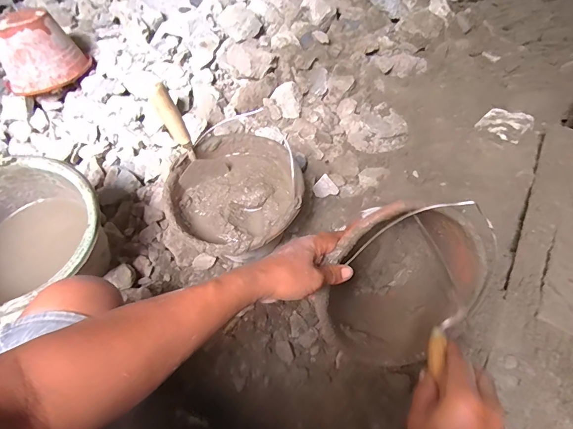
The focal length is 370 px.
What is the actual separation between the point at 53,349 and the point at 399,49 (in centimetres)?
119.1

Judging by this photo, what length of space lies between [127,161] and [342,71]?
641 millimetres

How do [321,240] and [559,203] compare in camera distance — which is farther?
[559,203]

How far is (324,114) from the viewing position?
0.982 meters

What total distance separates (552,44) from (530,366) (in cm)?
102.5

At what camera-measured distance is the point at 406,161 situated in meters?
0.847

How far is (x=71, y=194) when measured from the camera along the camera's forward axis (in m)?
0.741

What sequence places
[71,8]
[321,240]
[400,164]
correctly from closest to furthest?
[321,240] → [400,164] → [71,8]

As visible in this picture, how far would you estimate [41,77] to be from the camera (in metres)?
1.057

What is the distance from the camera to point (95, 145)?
995 millimetres

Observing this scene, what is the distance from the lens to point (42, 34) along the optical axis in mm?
1023

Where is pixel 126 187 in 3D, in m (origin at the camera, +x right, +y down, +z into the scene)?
(-0.374, -0.064, 0.871)

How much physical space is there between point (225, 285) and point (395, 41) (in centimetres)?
106.8

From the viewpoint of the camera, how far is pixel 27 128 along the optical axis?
1.105 m

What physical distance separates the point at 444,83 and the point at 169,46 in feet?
2.763

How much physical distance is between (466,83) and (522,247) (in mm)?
552

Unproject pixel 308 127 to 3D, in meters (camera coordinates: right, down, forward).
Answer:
(0.055, -0.222, 0.950)

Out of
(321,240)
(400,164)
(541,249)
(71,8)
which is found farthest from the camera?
(71,8)

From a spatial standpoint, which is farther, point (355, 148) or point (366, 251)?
point (355, 148)

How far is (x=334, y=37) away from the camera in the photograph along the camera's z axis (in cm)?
122.6

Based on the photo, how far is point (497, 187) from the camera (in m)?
0.781

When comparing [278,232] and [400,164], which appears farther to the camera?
[400,164]

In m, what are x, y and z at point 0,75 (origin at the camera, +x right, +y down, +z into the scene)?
(-0.937, -0.456, 1.215)
